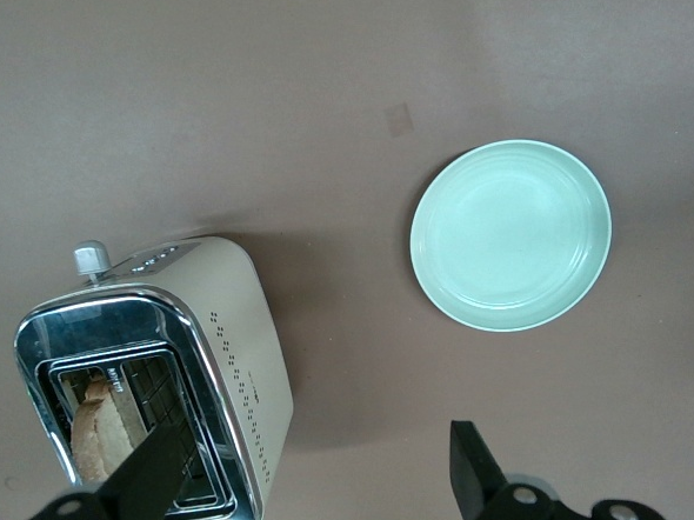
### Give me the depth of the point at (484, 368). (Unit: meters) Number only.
0.528

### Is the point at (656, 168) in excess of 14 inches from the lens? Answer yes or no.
Yes.

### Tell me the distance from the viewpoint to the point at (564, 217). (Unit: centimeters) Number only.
46.6

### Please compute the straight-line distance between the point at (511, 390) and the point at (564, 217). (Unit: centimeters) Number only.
21.1

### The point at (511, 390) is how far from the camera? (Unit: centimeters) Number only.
53.4

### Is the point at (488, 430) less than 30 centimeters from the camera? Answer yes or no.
No.

